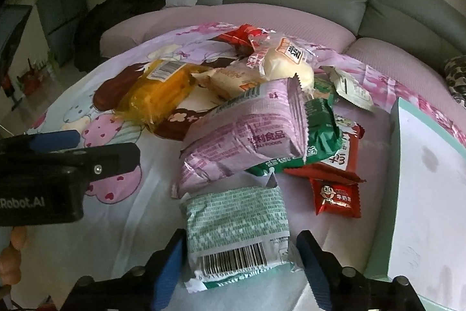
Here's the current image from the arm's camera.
Should a gripper that must stay clear of the small red packet at x=338, y=199 avoid moving right from the green-and-white packet at x=238, y=230, as seen by the camera?
Answer: yes
If a plate must go to the left of both the pink packet at x=260, y=126 and the small red packet at x=338, y=199 in the image, which one must it go beside, the pink packet at x=260, y=126 or the small red packet at x=338, y=199?
Answer: the pink packet
Suppose a toy car drives from the green bag at x=324, y=142 straight to the photo's right side. Does it have to cross the middle of the photo?
Answer: no
